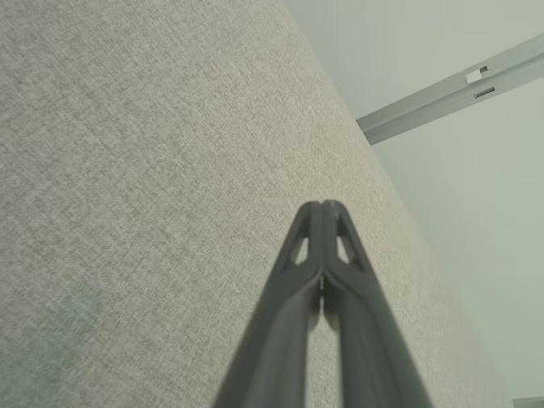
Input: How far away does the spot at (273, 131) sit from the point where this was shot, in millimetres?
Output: About 262 mm
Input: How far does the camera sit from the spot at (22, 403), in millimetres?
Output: About 123 mm
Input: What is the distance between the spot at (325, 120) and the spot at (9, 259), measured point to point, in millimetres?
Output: About 263 mm
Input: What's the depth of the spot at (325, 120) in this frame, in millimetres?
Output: About 339 mm
